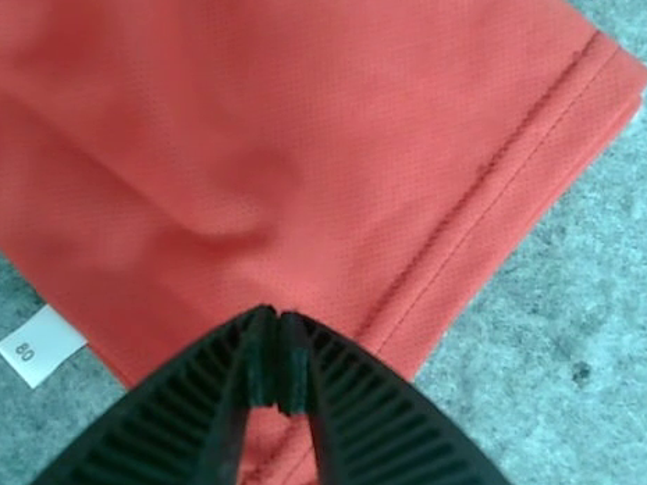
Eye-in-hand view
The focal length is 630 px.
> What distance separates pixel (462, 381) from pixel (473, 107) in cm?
about 7.5cm
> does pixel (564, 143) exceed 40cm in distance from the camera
no
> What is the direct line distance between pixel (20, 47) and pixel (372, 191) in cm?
about 9.3cm
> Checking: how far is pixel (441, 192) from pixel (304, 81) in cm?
about 4.6cm
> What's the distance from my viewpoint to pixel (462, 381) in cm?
about 17.8cm
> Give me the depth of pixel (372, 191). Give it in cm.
about 16.0cm
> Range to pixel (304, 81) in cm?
about 15.3cm
